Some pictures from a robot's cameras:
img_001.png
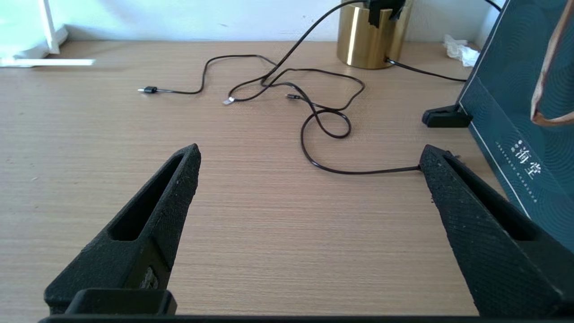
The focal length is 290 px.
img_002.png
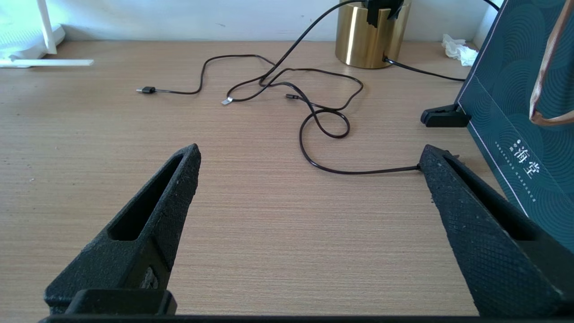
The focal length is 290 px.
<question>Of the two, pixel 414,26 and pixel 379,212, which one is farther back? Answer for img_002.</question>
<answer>pixel 414,26</answer>
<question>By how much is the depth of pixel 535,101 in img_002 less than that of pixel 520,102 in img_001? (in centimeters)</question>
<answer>4.9 cm</answer>
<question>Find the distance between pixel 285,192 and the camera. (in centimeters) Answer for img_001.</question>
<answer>35.1 cm</answer>
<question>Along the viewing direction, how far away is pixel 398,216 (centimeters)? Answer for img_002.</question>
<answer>32.6 cm</answer>
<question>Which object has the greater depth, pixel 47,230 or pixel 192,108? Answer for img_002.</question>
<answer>pixel 192,108</answer>
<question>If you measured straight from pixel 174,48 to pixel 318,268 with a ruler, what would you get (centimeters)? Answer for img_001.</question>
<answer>54.4 cm</answer>
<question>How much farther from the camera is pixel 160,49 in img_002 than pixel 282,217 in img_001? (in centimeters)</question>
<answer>28.0 cm</answer>
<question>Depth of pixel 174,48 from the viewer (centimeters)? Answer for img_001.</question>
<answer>60.7 cm</answer>
